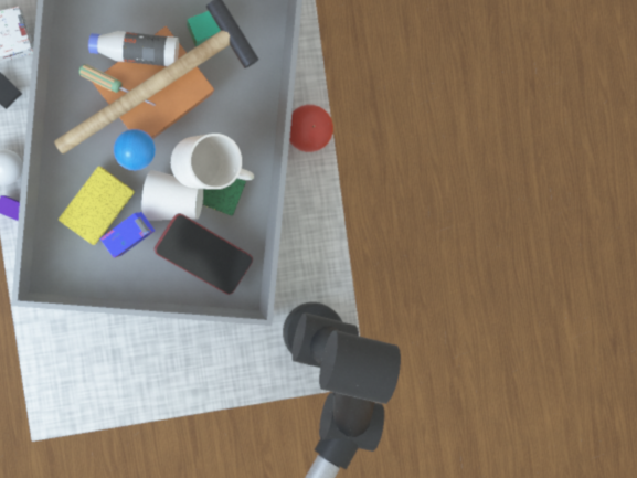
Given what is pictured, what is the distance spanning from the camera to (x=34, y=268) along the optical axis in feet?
4.66

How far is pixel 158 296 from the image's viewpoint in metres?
1.46

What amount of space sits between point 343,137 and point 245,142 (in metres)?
0.92

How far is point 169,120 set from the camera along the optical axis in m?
1.38

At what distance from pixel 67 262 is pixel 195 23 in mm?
443

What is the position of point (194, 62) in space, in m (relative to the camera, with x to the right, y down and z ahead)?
(-0.188, -0.269, 1.321)

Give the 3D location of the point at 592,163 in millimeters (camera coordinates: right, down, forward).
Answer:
(763, -210, 2485)

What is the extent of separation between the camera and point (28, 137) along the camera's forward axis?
51.09 inches

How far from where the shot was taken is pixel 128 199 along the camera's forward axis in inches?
55.49

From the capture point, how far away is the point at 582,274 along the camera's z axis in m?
2.50

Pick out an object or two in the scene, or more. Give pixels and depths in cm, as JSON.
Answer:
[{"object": "box", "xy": [127, 234], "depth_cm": 133.4}, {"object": "hammer", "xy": [168, 75], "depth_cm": 132.2}, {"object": "screwdriver", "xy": [103, 80], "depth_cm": 134.9}, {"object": "sponge", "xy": [96, 205], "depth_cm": 140.0}]

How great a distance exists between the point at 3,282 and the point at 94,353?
2.939ft

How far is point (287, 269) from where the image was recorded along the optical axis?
4.911ft

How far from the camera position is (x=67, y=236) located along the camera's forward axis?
1.43 meters
